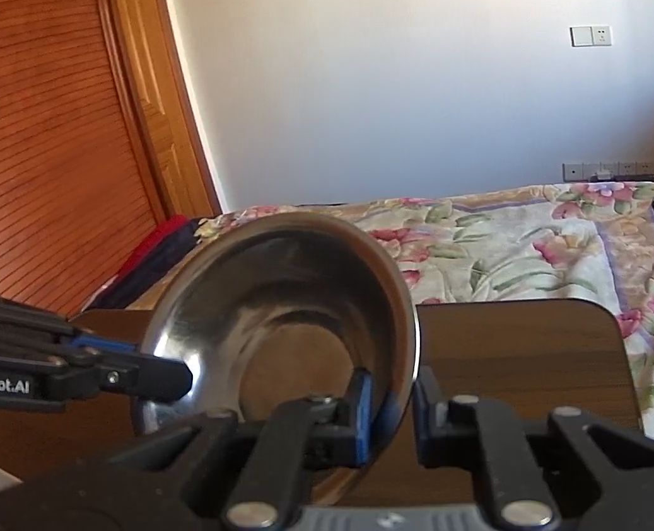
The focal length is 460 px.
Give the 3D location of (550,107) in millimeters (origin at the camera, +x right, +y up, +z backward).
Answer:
(866, 637, -1611)

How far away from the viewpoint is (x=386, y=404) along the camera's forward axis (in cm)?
11.8

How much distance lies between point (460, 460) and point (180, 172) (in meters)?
2.24

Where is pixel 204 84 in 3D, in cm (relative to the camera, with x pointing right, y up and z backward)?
(-62.6, 88.4, -212.4)

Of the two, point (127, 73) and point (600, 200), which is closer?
point (600, 200)

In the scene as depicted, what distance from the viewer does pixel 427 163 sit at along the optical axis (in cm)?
192.4

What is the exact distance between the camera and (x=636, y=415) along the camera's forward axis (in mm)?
222

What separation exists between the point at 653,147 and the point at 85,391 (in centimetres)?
201.1

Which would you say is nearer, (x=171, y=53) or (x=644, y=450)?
(x=644, y=450)

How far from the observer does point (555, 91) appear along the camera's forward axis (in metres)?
1.57

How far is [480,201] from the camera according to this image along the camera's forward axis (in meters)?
1.19

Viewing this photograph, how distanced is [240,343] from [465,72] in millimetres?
1791

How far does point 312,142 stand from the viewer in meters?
2.07

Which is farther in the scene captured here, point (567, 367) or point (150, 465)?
point (567, 367)

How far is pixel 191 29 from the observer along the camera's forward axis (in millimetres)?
1995

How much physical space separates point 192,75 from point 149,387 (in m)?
2.28

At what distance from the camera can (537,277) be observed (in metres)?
0.83

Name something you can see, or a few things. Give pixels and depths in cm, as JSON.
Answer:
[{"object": "slatted wooden door", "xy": [24, 108], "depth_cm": 89.7}]
